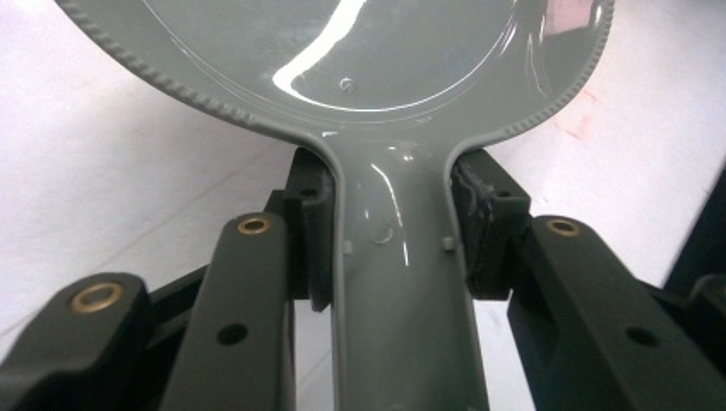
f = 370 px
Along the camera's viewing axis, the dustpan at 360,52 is 11.8 cm out.
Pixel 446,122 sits 11.1 cm from the camera.
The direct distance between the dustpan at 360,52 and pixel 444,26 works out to 3.2 cm.
